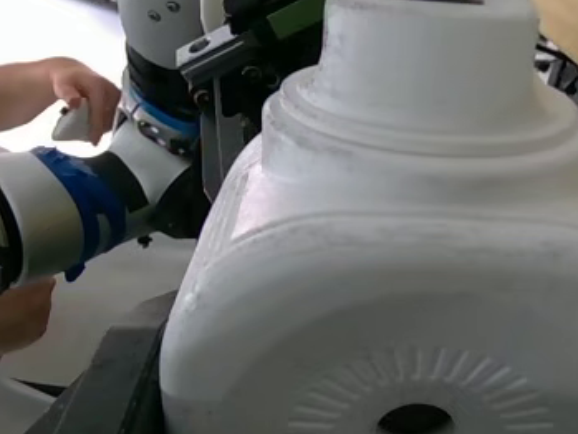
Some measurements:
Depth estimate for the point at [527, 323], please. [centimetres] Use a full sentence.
The point at [527, 323] is at a depth of 6.1 centimetres.
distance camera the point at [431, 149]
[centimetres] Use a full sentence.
The point at [431, 149] is at a depth of 6.2 centimetres.
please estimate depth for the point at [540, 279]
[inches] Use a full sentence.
The distance from the camera to the point at [540, 279] is 2.3 inches.
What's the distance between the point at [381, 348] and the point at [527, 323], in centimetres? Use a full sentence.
The point at [381, 348] and the point at [527, 323] sit about 1.5 centimetres from each other.
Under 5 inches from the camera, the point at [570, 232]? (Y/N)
Y.
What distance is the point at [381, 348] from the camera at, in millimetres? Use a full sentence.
The z-distance from the camera to the point at [381, 348] is 65 millimetres.
